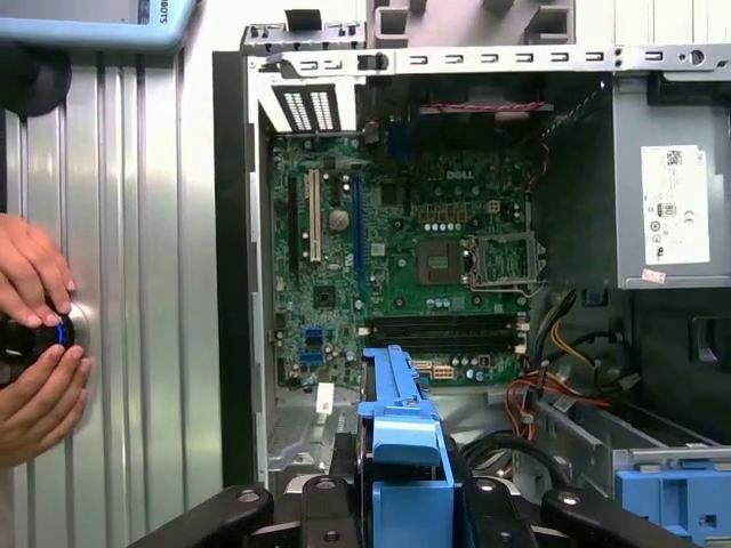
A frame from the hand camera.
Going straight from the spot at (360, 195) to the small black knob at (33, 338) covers 32.6 cm.
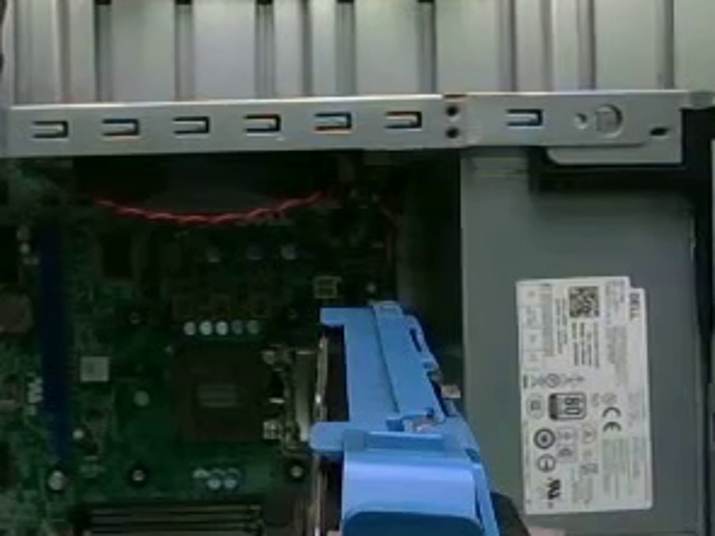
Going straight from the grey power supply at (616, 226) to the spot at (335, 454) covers 19.5 cm.
